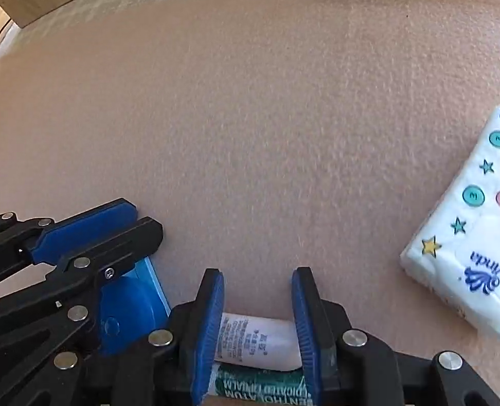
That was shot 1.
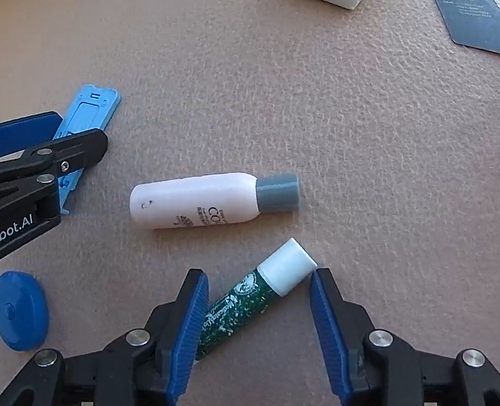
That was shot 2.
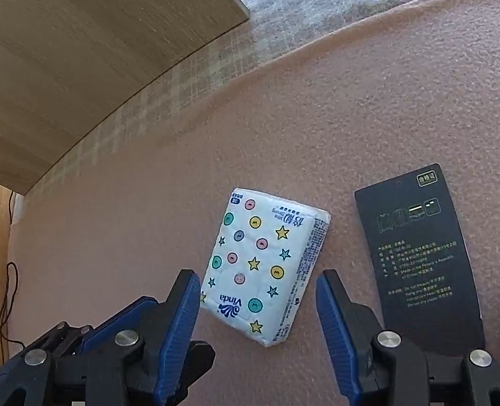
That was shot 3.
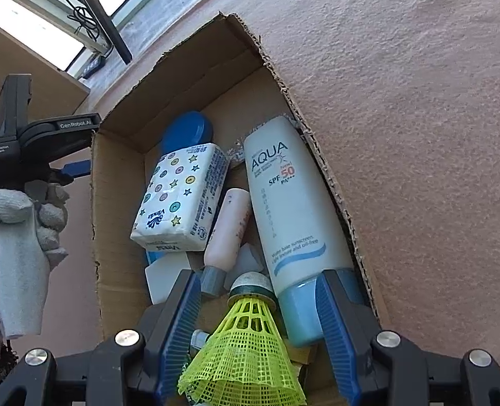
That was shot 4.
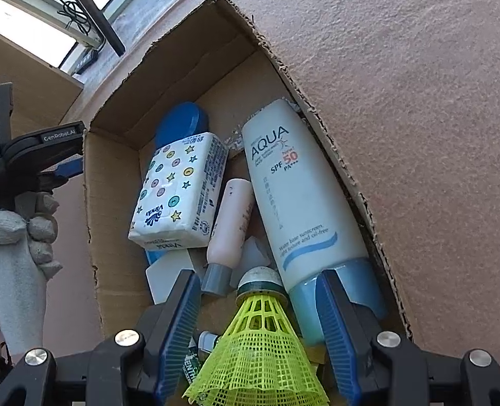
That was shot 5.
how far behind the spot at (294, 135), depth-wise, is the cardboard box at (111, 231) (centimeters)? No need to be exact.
5 centimeters

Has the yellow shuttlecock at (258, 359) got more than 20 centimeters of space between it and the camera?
No

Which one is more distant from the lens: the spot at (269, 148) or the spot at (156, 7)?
The spot at (156, 7)

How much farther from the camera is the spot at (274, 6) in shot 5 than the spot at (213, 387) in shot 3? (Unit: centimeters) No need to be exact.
6 centimeters

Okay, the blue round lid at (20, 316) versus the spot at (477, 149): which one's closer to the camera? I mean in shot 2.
The spot at (477, 149)

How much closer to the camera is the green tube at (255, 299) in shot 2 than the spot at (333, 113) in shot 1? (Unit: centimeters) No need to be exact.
2 centimeters

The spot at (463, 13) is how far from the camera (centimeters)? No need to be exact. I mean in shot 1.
13 centimeters

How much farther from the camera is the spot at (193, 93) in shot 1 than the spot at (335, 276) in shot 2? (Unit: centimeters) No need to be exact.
5 centimeters

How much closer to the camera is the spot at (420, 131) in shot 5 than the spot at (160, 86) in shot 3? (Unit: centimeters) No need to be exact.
15 centimeters

